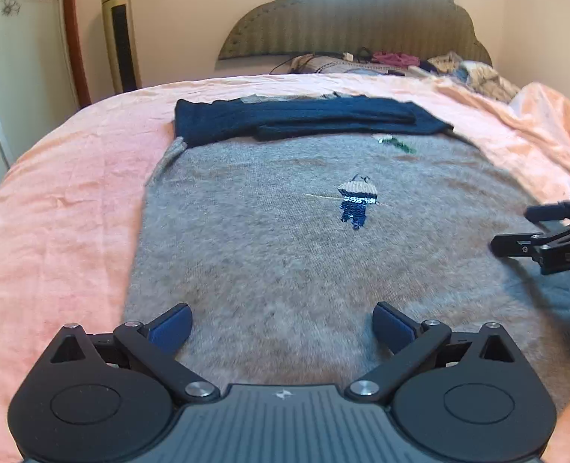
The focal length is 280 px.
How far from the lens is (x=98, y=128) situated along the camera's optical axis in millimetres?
407

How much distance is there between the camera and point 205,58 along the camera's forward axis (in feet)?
3.92

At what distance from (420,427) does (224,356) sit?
0.356 ft

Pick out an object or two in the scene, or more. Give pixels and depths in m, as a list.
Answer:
- smaller green motif (397,144): 0.333 m
- grey knitted sweater (287,259): 0.181 m
- headboard (347,30): 1.244 m
- pink bedspread (62,222): 0.212 m

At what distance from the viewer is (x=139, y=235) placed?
19.7 centimetres

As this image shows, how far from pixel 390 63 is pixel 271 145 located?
1.38 metres

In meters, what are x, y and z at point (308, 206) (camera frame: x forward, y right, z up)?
(0.225, 0.019, 0.020)

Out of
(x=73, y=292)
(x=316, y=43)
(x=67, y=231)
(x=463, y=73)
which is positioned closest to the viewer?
(x=73, y=292)

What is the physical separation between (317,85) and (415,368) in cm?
62.5

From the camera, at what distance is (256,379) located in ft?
0.40

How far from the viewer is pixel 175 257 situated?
0.594 feet

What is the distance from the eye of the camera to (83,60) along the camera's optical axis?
97.7cm

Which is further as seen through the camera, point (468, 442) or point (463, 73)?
point (463, 73)

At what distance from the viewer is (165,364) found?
68 millimetres

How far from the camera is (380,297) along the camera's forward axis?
0.16 meters

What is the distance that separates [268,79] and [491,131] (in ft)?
1.73

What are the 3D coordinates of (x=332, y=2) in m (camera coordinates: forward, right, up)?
(1.118, 0.258, 1.227)

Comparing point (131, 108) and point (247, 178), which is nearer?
point (247, 178)
